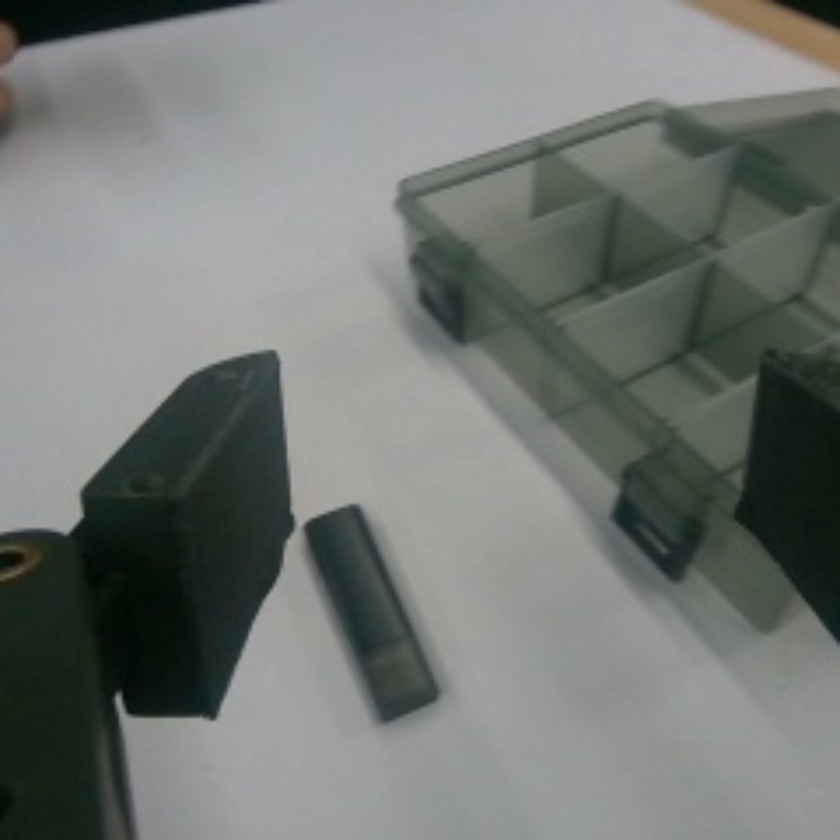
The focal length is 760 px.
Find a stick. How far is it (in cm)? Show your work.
Pixel: (372, 610)
Edge pixels: (328, 512), (412, 712)
Span in the image = sqrt((412 - 328)^2 + (712 - 512)^2) = 217 px
Actual span ≈ 6.0 cm
Depth = focal length * actual span / span in the image = 760 * 6.0 / 217 = 21.0 cm
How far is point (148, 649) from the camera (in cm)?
7.5
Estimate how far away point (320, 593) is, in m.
0.21
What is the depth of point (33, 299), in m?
0.30
